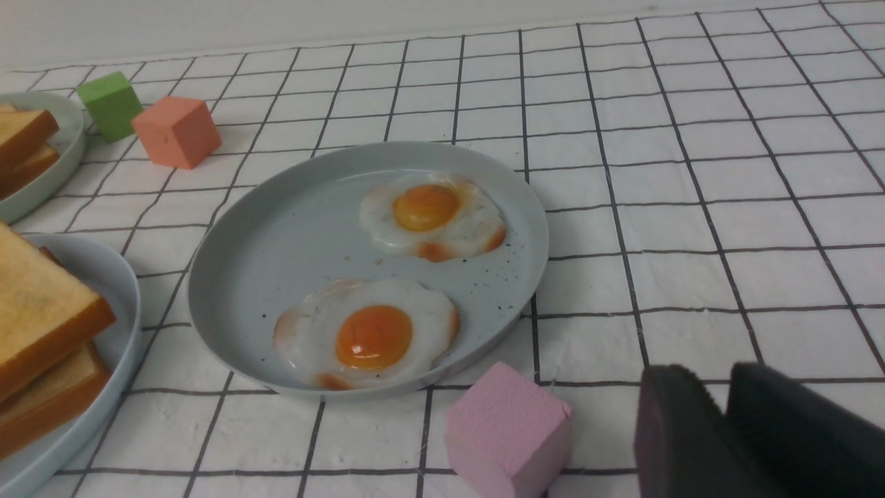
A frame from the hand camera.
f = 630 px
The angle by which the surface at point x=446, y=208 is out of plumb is 77°.
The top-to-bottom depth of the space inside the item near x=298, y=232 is 1.6 centimeters.
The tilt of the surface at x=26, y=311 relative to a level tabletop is 3°.
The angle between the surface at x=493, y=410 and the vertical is 88°.
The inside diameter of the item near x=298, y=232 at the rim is 17.9 centimeters.
